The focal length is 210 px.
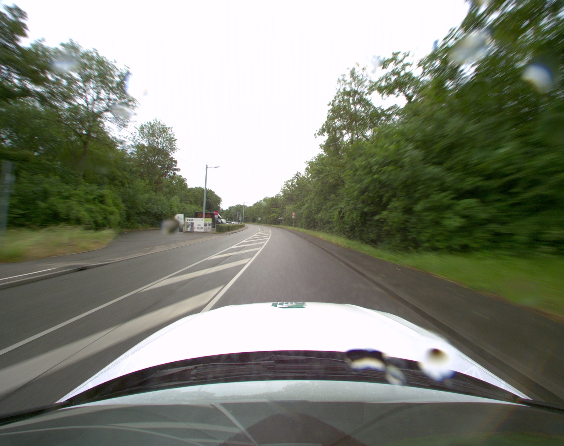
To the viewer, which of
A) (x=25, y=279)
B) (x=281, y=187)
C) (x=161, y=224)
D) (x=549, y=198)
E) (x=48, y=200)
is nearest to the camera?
(x=25, y=279)

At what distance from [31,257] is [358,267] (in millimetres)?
12150

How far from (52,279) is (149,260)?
10.0ft

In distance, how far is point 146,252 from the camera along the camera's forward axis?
10.8 metres

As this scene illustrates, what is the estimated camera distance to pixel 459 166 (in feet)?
24.0

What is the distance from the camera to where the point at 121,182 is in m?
30.6

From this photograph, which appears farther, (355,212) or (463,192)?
(355,212)

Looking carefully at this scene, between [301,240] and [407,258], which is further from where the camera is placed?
[301,240]

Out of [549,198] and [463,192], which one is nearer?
[549,198]

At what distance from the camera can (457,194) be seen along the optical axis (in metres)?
7.93

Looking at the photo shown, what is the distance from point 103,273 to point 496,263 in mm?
11015

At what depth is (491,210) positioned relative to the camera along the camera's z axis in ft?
20.1

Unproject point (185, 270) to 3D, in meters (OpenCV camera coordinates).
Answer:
(-3.34, 1.59, 6.99)

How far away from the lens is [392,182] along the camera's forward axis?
9332 millimetres

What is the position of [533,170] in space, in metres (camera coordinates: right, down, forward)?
(7.02, -1.43, 5.98)

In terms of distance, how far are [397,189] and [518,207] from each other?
3.35m

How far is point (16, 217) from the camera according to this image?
1492 centimetres

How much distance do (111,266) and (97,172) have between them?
35.4m

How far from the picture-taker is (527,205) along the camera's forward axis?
6074 millimetres

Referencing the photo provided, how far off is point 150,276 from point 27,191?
1848cm

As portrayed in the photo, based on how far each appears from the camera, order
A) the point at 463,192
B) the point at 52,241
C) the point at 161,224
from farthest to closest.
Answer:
the point at 161,224 > the point at 52,241 > the point at 463,192

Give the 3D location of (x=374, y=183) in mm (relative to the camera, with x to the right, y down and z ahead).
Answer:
(4229, -1830, 10099)

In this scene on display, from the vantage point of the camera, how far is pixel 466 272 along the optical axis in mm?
5138
